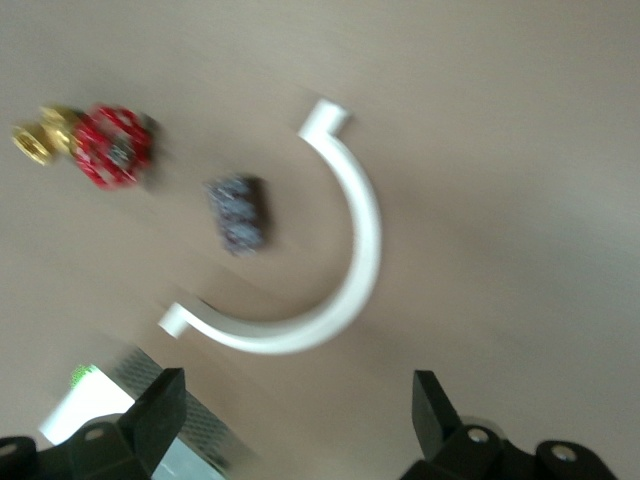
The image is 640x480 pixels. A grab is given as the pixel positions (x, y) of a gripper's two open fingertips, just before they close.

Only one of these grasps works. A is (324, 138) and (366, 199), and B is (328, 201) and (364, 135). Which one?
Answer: B

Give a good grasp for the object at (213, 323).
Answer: [[296, 305], [333, 339]]

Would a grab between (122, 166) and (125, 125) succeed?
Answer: No

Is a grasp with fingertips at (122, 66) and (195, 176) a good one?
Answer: No

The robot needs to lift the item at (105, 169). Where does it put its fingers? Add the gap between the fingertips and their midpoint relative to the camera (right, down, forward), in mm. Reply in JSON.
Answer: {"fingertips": [[119, 191], [128, 97]], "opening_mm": 62, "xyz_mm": [-130, -64, 251]}

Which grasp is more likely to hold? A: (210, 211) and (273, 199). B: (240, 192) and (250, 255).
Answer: A

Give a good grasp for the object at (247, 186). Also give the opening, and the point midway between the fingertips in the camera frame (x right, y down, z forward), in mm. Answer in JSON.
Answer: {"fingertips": [[213, 218], [274, 209]], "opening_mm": 44, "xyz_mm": [-54, -21, 262]}

